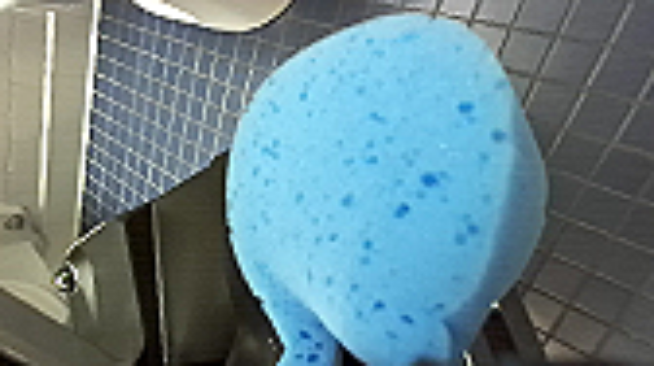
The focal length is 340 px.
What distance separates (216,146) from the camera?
0.748 metres

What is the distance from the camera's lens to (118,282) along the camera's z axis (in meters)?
0.498

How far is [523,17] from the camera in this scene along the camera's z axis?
43.0 centimetres

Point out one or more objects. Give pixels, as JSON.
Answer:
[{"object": "sponge", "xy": [391, 184]}]

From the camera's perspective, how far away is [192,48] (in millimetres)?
741

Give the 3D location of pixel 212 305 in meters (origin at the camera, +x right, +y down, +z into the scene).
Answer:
(-0.131, 0.149, 0.422)

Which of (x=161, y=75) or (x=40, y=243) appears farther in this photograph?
(x=40, y=243)

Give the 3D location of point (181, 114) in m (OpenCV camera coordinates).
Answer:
(-0.319, -0.166, 0.792)

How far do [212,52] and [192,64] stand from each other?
0.065 m

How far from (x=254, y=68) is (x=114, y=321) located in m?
0.495

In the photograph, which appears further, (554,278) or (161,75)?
(161,75)

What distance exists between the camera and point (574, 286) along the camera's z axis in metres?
0.440

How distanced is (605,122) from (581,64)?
7.6cm

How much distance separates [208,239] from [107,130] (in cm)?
74.1

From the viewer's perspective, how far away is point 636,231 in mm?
409

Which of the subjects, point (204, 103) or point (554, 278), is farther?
point (204, 103)

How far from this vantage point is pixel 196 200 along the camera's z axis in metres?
0.453

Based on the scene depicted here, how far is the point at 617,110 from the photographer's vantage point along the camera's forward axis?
399 mm
